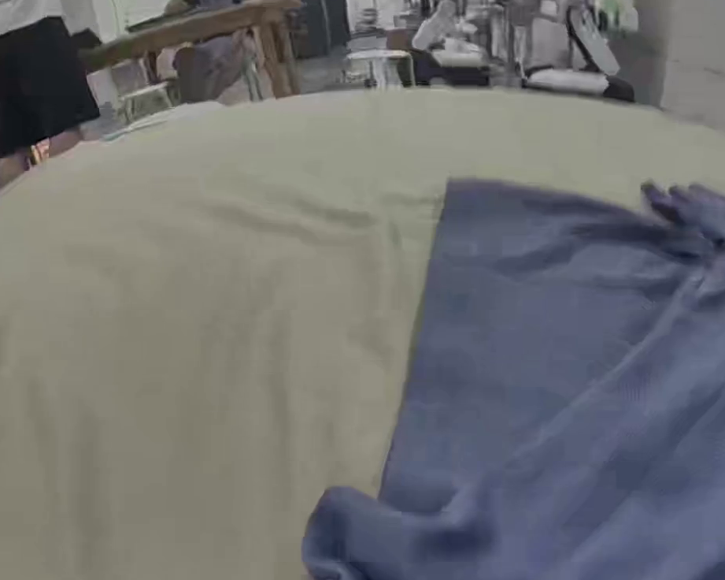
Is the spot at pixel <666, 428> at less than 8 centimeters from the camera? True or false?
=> False.
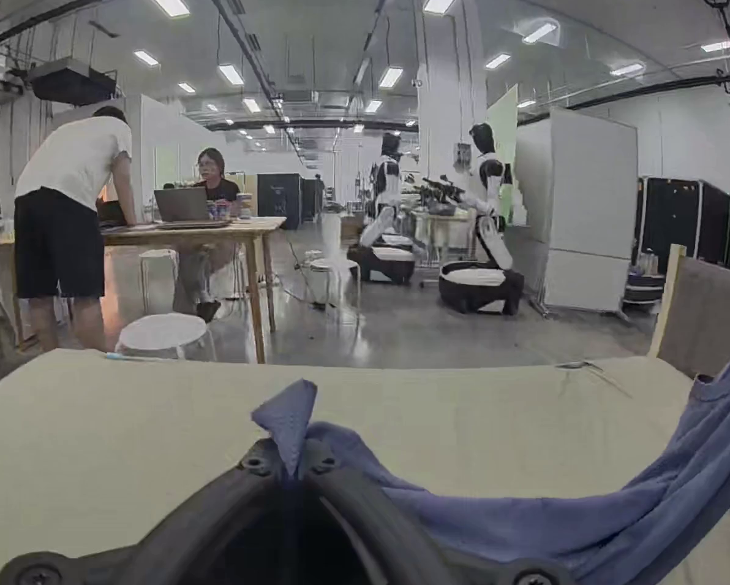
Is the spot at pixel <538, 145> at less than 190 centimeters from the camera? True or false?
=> False.
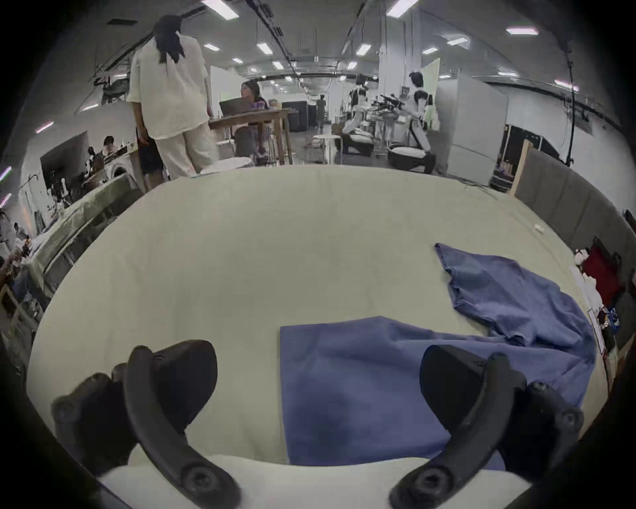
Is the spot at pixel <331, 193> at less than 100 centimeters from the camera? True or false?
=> True.
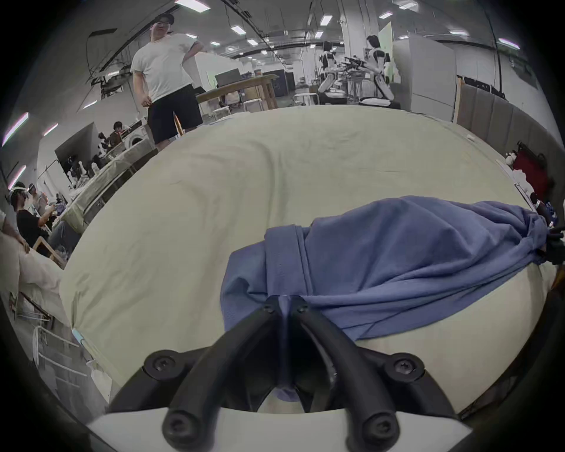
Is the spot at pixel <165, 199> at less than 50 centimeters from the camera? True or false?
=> True.
